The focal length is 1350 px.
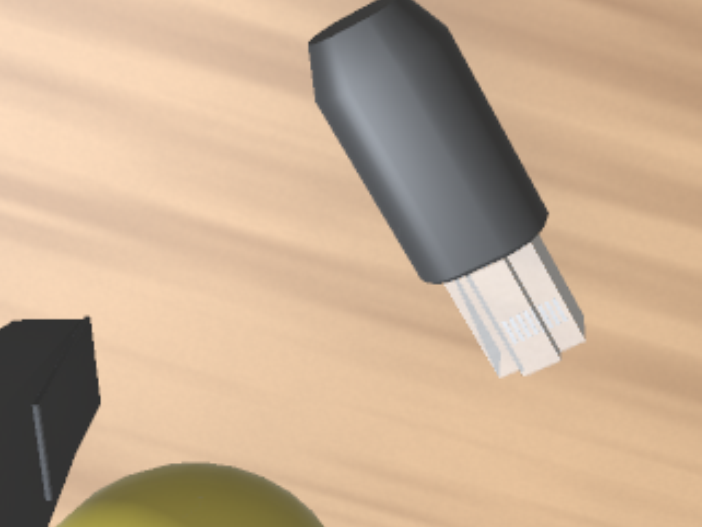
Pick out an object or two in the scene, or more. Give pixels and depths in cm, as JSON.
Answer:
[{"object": "plug", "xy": [445, 178], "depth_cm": 15.0}]

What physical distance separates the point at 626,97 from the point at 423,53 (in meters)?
0.027

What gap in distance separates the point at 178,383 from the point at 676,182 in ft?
0.230

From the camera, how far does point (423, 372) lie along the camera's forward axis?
0.572 feet

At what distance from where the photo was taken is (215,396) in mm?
180

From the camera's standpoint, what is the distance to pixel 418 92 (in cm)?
14.7

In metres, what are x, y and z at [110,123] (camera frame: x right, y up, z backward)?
(-0.029, 0.017, -0.166)

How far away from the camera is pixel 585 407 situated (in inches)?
6.83

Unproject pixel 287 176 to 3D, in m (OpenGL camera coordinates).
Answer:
(-0.008, 0.011, -0.166)

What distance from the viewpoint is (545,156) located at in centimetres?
16.0

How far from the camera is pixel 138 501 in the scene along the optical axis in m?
0.160

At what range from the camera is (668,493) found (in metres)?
0.177

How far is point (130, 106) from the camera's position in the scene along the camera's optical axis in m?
0.165
